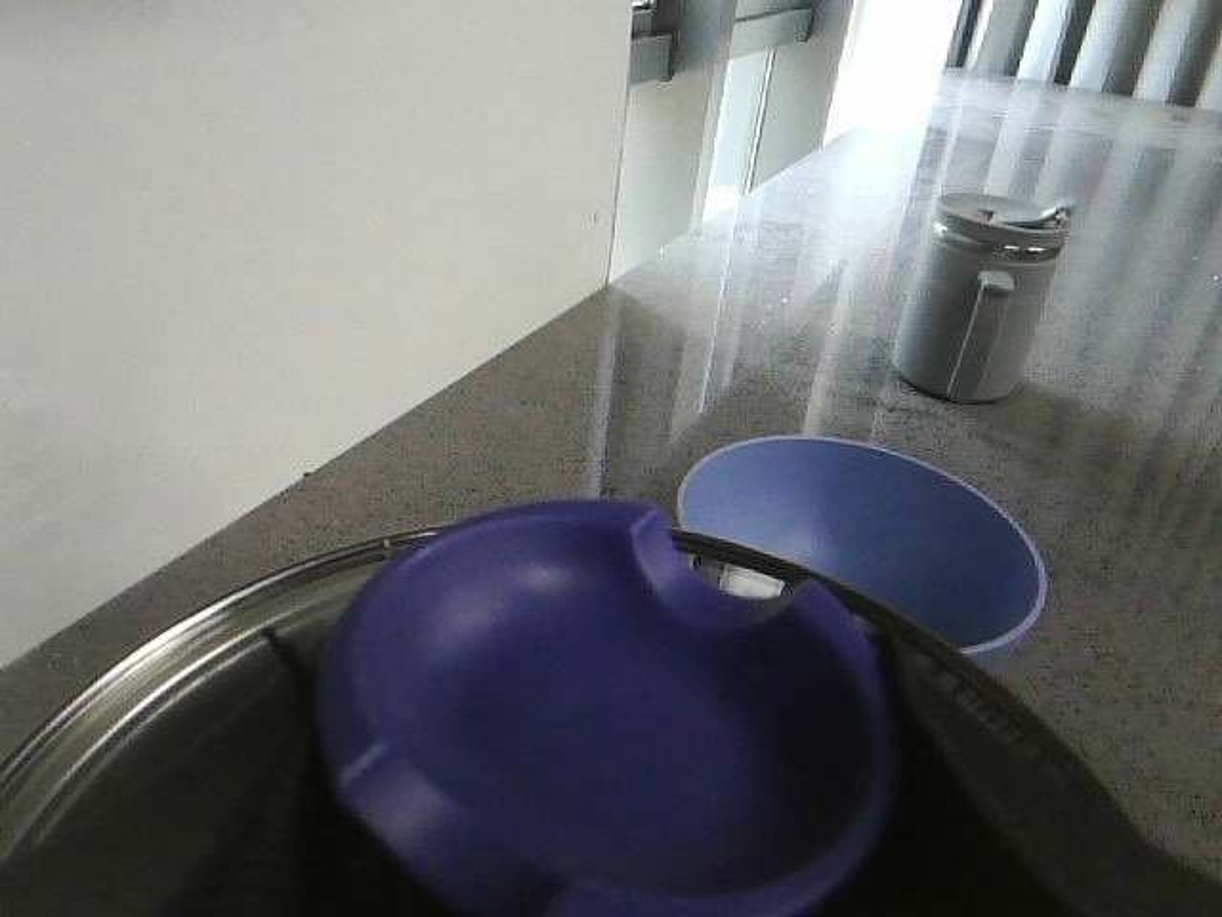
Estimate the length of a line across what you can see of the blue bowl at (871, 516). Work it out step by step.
Physical size ≈ 14.6 cm
Opposite edges: (713, 453), (1043, 604)
Size in the image = sqrt((1043 - 713)^2 + (604 - 453)^2) = 363 px
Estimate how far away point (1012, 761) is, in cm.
8.4
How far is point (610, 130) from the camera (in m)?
0.666
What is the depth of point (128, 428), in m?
0.373
